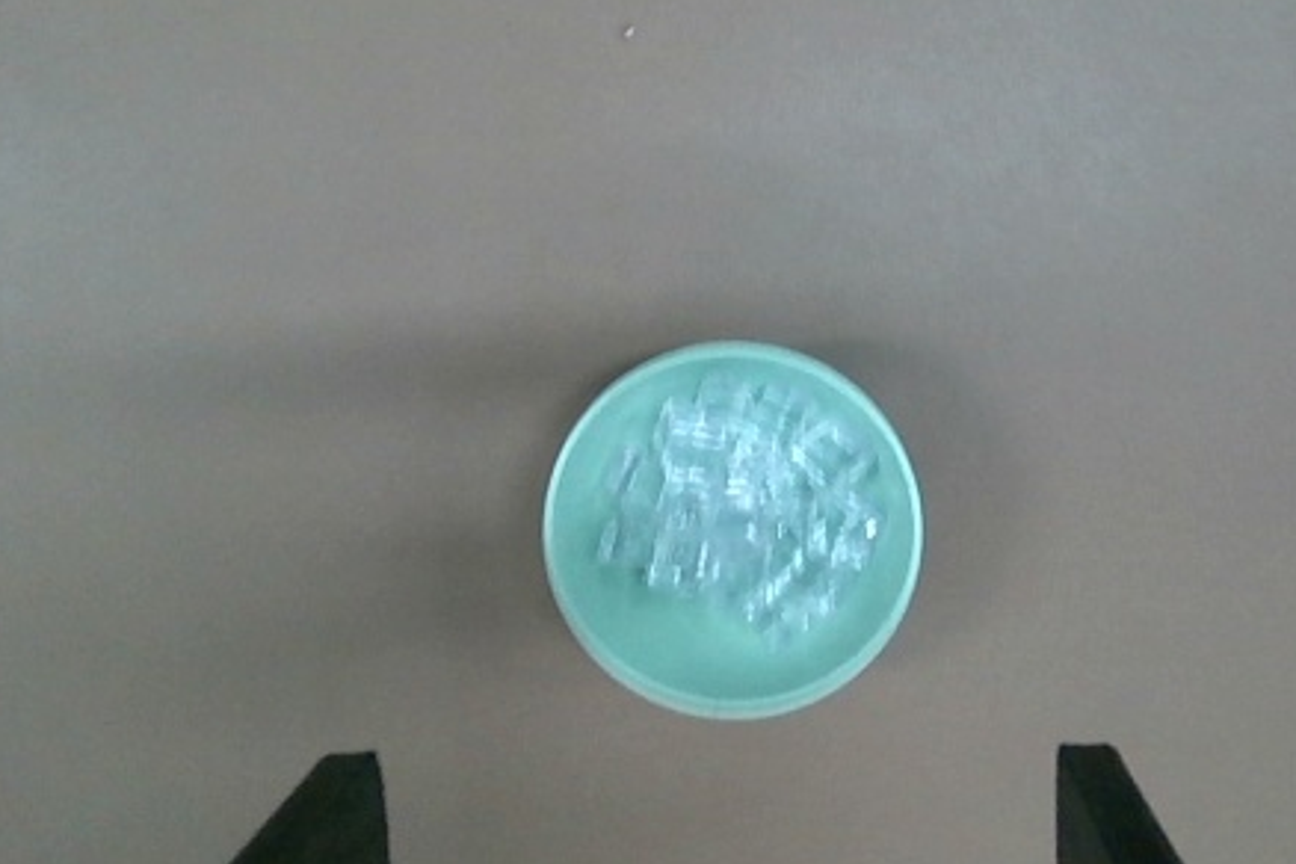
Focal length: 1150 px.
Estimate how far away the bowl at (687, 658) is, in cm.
42.2
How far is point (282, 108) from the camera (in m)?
0.44
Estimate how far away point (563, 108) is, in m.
0.44
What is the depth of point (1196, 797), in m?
0.47
